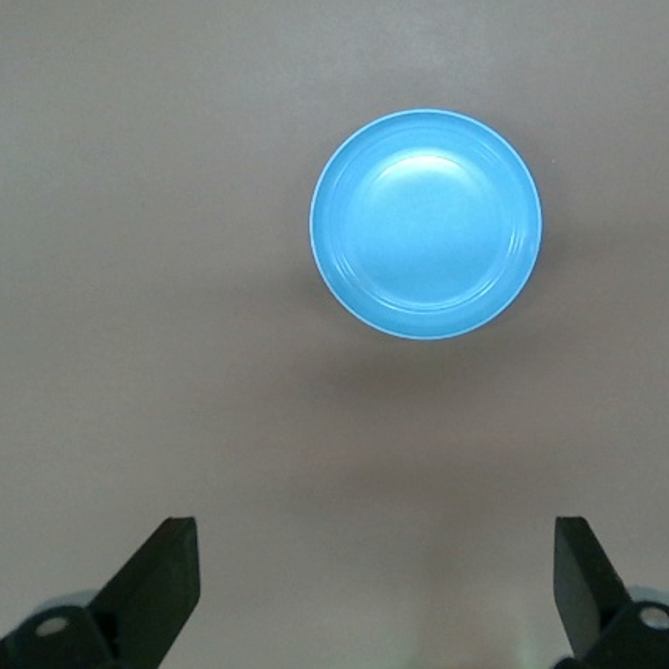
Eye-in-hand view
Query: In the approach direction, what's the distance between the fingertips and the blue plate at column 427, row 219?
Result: The blue plate at column 427, row 219 is 37.9 cm ahead.
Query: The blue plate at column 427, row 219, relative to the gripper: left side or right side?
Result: Right.
